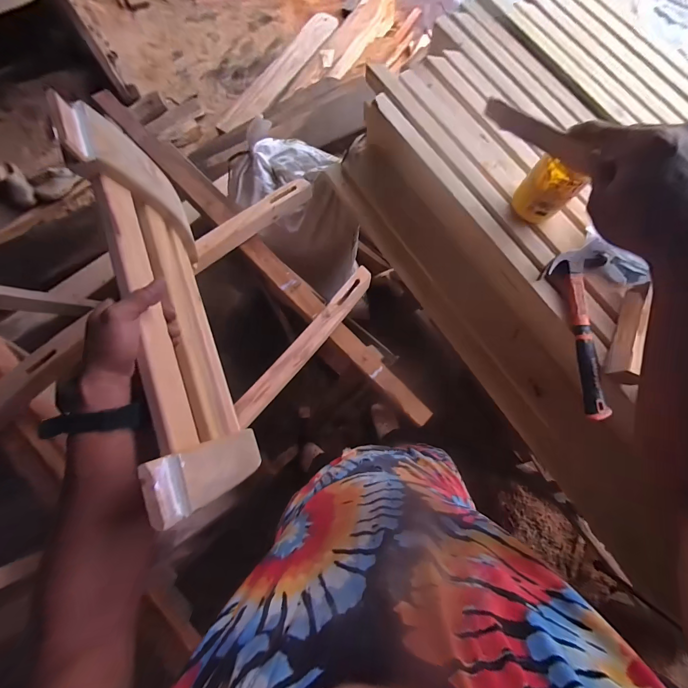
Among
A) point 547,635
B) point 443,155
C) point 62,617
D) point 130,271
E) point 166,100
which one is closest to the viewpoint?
point 547,635

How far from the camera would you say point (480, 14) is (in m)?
0.802

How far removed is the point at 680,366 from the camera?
0.889 ft

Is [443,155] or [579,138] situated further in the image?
[443,155]

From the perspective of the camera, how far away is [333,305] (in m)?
0.673

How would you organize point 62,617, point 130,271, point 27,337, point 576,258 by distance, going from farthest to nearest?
point 27,337 → point 576,258 → point 130,271 → point 62,617

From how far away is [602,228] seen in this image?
0.902 ft

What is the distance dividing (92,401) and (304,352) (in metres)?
0.375

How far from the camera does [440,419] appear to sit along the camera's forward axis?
4.259 ft

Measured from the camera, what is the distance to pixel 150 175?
46.9 cm

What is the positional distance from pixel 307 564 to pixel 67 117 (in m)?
0.573

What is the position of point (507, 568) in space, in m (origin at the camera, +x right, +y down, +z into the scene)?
(0.145, 0.198, 0.272)

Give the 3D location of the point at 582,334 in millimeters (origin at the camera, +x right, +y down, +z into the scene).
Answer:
(447, -17, 578)

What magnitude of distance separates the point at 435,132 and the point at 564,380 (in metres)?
0.620

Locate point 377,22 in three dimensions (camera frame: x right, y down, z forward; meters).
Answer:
(0.198, -1.920, 1.840)

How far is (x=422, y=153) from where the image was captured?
710 mm

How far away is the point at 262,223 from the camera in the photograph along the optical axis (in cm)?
75.7

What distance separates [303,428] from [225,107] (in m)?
1.892

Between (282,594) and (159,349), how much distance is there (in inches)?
11.59

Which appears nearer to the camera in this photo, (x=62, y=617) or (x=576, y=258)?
(x=62, y=617)

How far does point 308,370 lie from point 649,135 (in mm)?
1280

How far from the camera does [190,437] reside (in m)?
0.361

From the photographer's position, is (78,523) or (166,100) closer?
(78,523)
